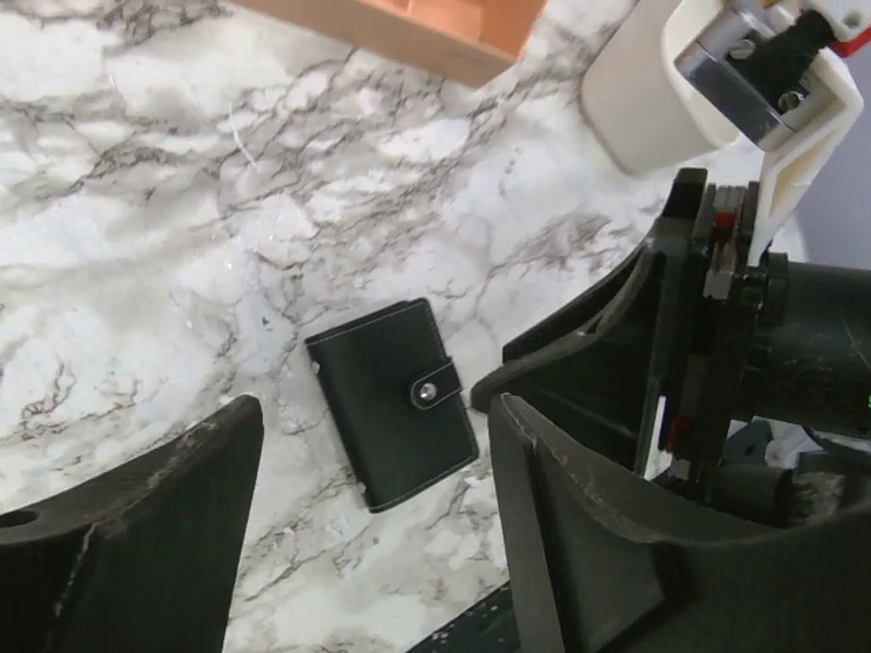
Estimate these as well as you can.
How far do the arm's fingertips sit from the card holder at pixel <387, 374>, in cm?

18 centimetres

